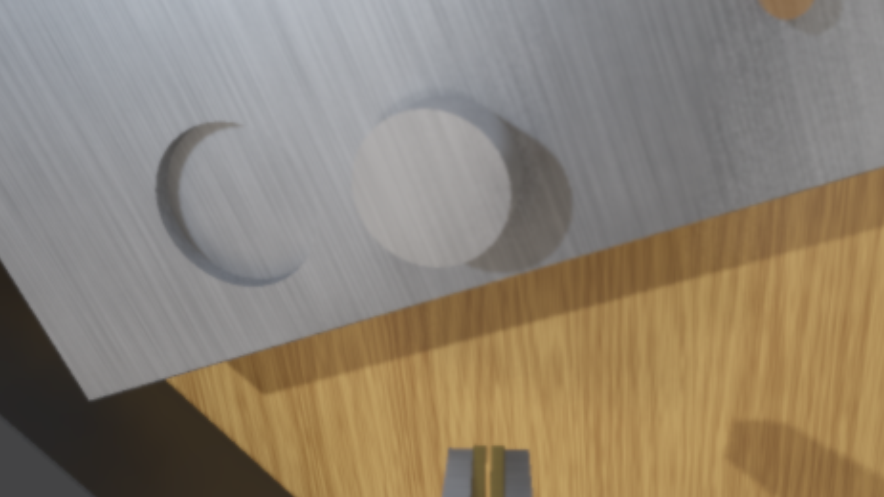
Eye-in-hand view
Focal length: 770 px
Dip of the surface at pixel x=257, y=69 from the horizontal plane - 0°
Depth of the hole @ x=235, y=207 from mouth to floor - 4 millimeters
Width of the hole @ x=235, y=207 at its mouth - 33 millimeters
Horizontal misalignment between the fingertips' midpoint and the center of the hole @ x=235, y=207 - 64 millimeters
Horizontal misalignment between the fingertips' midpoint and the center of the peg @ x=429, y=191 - 42 millimeters
